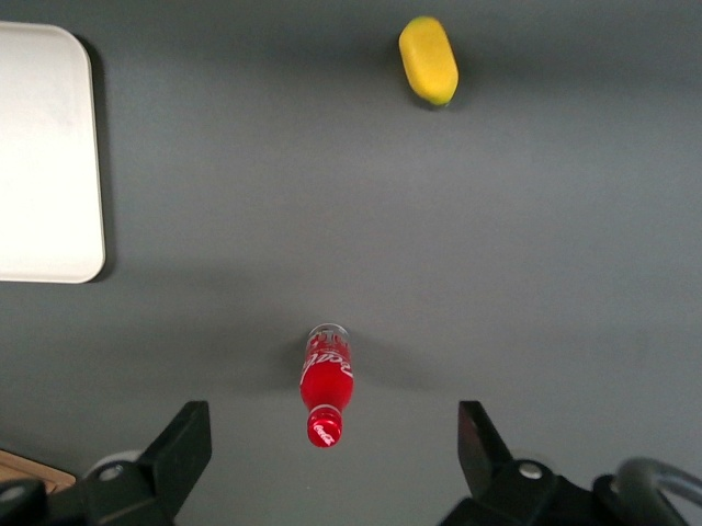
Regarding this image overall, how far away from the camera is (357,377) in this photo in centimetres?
51.9

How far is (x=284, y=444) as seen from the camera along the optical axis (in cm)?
53.2

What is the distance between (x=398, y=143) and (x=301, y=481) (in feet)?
1.441

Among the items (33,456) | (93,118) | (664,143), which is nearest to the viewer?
(93,118)

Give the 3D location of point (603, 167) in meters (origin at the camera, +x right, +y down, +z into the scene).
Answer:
(0.285, -0.111, 0.483)

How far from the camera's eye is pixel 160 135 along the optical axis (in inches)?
17.66

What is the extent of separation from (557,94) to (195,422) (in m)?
0.490

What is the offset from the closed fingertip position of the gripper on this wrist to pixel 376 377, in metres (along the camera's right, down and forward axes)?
(0.035, 0.087, 0.366)

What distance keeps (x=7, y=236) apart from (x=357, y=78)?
0.419 m

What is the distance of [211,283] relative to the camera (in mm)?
485

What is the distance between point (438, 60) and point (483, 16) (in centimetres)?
10.9

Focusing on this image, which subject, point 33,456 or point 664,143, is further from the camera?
point 33,456

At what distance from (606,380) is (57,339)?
67.5 cm

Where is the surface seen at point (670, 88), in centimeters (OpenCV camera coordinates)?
(35.2, -19.7, 46.8)

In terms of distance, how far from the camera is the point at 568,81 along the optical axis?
0.461 meters

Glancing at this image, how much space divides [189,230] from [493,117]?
360 mm

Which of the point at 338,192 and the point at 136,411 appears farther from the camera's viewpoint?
the point at 136,411

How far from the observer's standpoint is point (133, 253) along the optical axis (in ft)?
1.551

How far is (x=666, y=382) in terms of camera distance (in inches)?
21.52

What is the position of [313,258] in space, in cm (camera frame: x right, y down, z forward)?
(-4.9, -0.6, 48.6)

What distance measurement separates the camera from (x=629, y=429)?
0.557 meters

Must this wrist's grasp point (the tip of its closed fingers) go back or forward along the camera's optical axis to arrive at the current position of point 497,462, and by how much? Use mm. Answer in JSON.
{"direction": "back", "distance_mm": 53}

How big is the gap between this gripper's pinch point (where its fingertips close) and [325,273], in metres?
0.339

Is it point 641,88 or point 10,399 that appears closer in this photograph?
point 641,88

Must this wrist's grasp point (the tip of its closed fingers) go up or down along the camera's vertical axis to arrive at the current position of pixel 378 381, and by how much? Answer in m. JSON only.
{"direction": "down", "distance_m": 0.093}

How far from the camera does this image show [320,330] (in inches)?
19.30

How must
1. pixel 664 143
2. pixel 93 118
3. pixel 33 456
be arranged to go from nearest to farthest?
1. pixel 93 118
2. pixel 664 143
3. pixel 33 456
